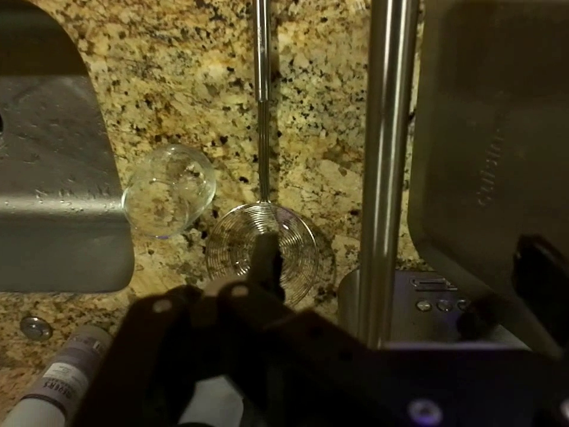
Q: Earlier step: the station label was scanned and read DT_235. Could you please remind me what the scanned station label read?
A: It read DT_235.
Q: is the camera less than 970 millimetres away from the bottle near 63,380
(yes/no)
A: yes
Q: Is it the spot at pixel 39,42 or the spot at pixel 47,155 that's farther from the camera?
A: the spot at pixel 47,155
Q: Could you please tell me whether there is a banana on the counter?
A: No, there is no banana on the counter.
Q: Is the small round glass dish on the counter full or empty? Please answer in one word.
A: Empty
Q: please estimate depth for the spot at pixel 64,322
Roughly is fine.
A: about 696 millimetres
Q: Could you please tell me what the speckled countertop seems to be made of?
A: It seems to be made of granite.
Q: Quick one: depth of the sink near 54,178? Roughly is fine.
A: about 842 millimetres
